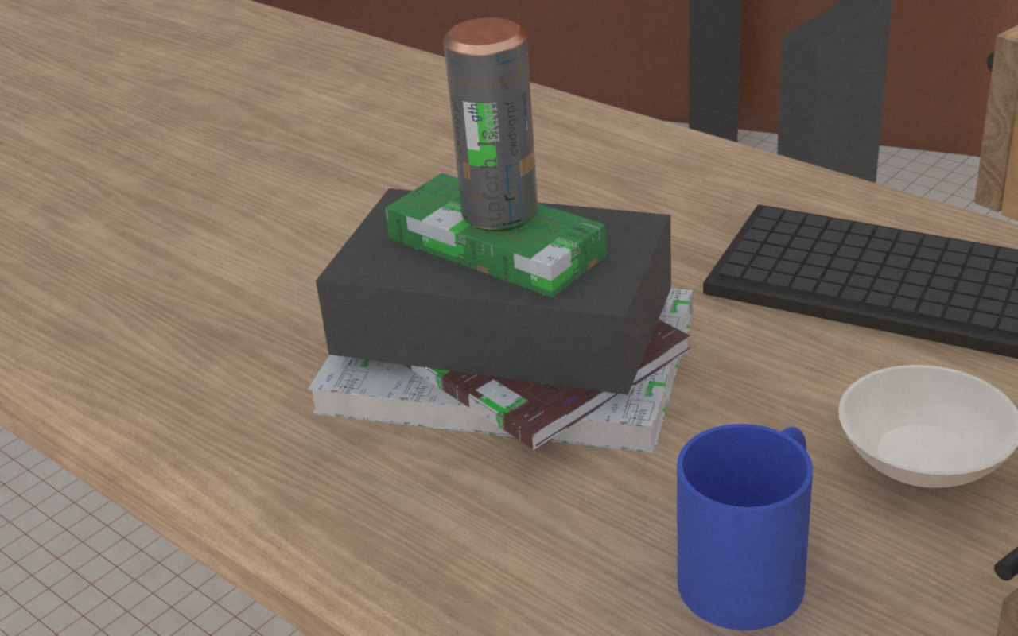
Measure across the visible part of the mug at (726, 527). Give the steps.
Real span ≈ 7.2 cm
Endpoints: (677, 527), (808, 527)
Span in the image = 808 - 677 = 131 px
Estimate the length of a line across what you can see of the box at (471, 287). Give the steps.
Real span ≈ 24.2 cm
Endpoints: (320, 273), (663, 306)
Span in the image = √((663 - 320)² + (306 - 273)²) = 345 px
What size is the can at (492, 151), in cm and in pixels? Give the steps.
Real span ≈ 13.9 cm
Endpoints: (483, 18), (498, 230)
Span in the image = √((498 - 483)² + (230 - 18)²) = 213 px
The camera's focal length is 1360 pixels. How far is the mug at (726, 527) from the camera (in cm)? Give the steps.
Depth = focal length · real span / span in the image = 1360 · 7.2 / 131 = 74.7 cm
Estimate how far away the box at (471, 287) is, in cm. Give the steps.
Depth = focal length · real span / span in the image = 1360 · 24.2 / 345 = 95.4 cm
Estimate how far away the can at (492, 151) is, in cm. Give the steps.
Depth = focal length · real span / span in the image = 1360 · 13.9 / 213 = 88.8 cm
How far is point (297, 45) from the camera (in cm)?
154.5
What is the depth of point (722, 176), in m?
1.217
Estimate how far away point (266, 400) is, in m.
0.986
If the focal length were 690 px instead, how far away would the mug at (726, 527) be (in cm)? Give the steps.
Depth = focal length · real span / span in the image = 690 · 7.2 / 131 = 37.9 cm
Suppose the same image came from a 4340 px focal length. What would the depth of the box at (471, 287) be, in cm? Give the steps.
Depth = focal length · real span / span in the image = 4340 · 24.2 / 345 = 304.4 cm
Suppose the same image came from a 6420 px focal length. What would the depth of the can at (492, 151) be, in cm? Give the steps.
Depth = focal length · real span / span in the image = 6420 · 13.9 / 213 = 419.0 cm
